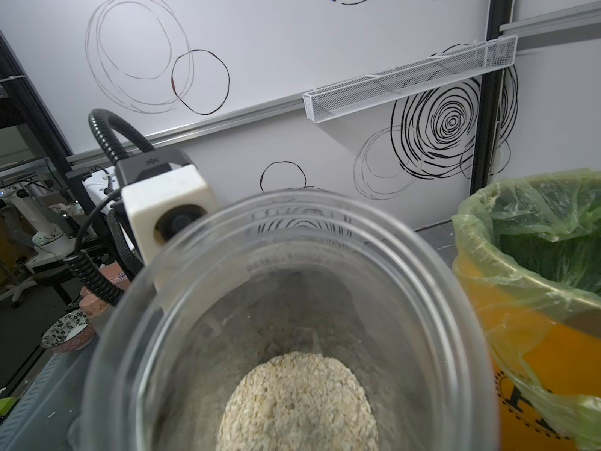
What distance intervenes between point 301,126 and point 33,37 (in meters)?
0.54

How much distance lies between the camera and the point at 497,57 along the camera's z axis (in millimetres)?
565

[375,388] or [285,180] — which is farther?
[285,180]

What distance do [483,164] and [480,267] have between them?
63.9 cm

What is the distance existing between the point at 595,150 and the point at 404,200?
14.92 inches

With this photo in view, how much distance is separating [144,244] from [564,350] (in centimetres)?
29.4

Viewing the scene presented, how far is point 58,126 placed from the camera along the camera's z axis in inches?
20.79

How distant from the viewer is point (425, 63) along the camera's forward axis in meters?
0.56

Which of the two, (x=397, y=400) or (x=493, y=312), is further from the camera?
(x=493, y=312)

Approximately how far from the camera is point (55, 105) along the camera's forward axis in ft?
1.68

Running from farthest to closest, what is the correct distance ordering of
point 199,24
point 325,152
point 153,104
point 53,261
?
point 53,261, point 325,152, point 153,104, point 199,24

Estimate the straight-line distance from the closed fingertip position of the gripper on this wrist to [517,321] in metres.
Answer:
0.22

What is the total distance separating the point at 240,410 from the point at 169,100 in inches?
24.02

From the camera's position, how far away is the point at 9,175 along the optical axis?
64.3 cm

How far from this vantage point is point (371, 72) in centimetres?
59.6

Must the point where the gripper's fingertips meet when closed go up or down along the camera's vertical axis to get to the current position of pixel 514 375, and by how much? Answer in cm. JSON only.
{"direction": "down", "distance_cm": 7.7}

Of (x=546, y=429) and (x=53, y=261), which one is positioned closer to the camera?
(x=546, y=429)

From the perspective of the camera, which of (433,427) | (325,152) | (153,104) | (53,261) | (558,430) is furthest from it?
(53,261)

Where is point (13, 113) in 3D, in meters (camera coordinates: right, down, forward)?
(-0.677, -0.247, 0.579)

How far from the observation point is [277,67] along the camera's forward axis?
558 millimetres

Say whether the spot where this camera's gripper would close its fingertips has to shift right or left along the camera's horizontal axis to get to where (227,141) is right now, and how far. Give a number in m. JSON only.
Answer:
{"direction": "left", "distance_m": 0.175}

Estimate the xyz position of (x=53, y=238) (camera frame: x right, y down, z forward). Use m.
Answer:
(-1.047, 0.050, 1.046)

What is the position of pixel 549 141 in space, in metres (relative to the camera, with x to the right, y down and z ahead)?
(0.572, -0.180, 0.585)

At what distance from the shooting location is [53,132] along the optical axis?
1.702 ft

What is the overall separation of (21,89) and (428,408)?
0.76m

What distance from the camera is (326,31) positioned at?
0.55 meters

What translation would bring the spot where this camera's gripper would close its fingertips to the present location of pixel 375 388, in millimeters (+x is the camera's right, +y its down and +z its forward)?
(32, 13, 10)
